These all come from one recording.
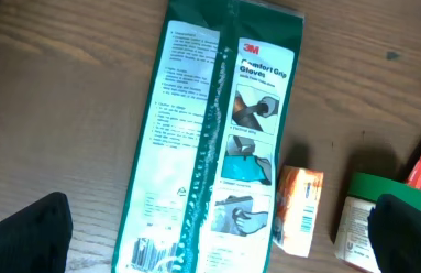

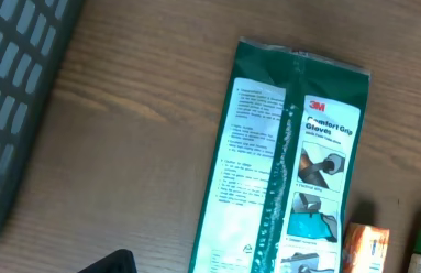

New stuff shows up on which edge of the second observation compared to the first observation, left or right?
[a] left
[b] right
[a] left
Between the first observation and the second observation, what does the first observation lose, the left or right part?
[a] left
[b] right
[a] left
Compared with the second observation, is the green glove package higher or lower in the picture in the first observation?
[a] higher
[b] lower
[a] higher
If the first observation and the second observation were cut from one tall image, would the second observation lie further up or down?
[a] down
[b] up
[b] up
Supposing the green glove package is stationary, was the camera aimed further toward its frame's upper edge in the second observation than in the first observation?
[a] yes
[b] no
[a] yes
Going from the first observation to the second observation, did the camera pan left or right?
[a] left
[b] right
[a] left
